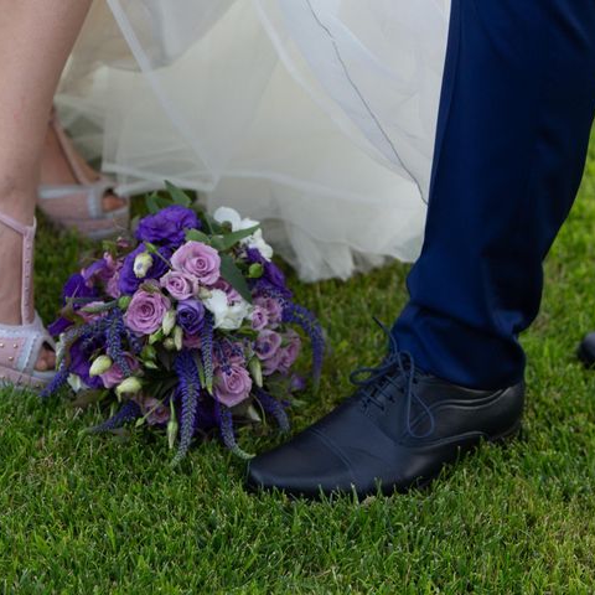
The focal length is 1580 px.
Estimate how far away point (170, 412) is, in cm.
150.8
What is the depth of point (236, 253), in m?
1.560
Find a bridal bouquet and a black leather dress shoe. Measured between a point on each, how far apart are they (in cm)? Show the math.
Bridal bouquet: at (185, 326), depth: about 147.5 cm
Black leather dress shoe: at (388, 434), depth: about 147.0 cm
Difference in the image plane: about 21.3 cm
Depth difference = 147.5 - 147.0 = 0.5 cm
Distance = sqrt(difference in the image plane^2 + depth difference^2) = sqrt(21.3^2 + 0.5^2) = 21.3 cm
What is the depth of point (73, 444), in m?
1.493
